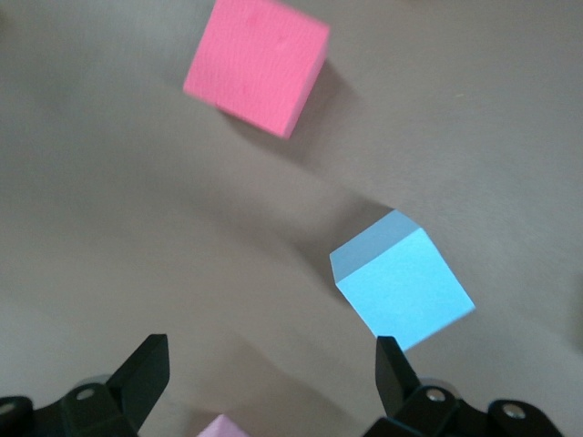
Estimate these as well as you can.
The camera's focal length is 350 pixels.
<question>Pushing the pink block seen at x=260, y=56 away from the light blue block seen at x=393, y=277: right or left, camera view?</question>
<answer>left</answer>
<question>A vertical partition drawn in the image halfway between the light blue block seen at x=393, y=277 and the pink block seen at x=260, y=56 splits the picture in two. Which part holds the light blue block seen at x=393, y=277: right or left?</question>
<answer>right</answer>
